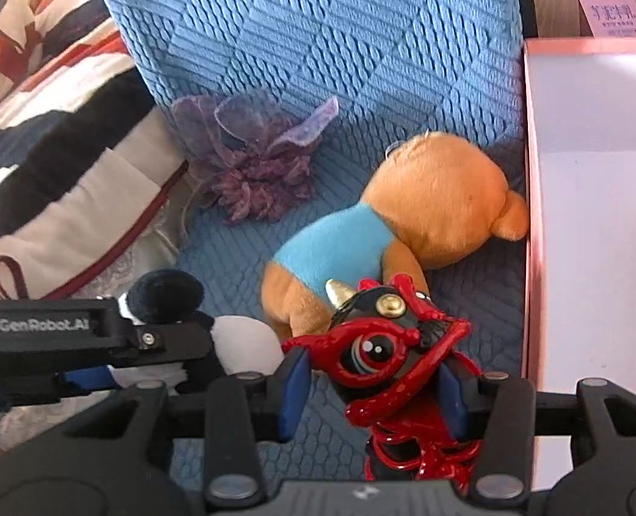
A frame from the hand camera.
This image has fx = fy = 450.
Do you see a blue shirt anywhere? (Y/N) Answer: Y
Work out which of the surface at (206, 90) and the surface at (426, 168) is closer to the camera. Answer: I'd say the surface at (426, 168).
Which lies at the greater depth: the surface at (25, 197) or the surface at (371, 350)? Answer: The surface at (25, 197), I'd say.
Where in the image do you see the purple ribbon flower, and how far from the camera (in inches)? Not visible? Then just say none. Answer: (256, 163), 17.9 inches
